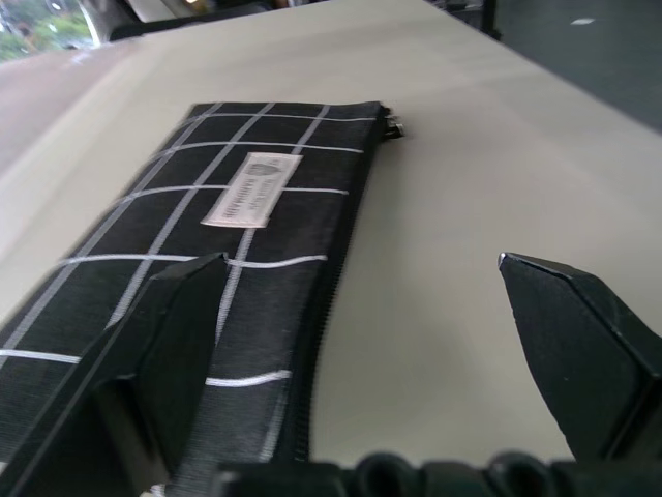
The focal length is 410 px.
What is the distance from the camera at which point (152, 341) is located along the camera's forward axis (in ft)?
0.21

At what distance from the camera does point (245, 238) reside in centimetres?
16.1

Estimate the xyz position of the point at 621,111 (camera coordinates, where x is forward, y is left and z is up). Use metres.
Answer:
(0.245, -0.174, 0.083)

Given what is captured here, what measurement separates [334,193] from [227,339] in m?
0.08

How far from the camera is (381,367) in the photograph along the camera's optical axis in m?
0.13

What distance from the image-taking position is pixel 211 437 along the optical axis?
108 millimetres

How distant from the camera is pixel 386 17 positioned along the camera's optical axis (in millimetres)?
494

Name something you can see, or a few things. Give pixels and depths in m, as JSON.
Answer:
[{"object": "zipper", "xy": [320, 311], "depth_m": 0.137}, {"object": "small metal fitting", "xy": [393, 128], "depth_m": 0.247}]

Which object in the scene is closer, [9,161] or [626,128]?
[626,128]

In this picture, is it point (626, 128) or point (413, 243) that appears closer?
point (413, 243)

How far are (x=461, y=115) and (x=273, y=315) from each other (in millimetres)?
202

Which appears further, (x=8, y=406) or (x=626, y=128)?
(x=626, y=128)

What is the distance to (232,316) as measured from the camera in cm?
13.4

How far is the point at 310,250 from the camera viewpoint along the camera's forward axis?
5.98 inches

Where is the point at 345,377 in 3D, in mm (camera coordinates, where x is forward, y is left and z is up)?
(133, -4, -42)

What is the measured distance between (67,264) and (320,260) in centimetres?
10.4

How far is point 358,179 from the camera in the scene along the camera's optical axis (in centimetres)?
19.1

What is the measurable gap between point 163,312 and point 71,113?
412 mm
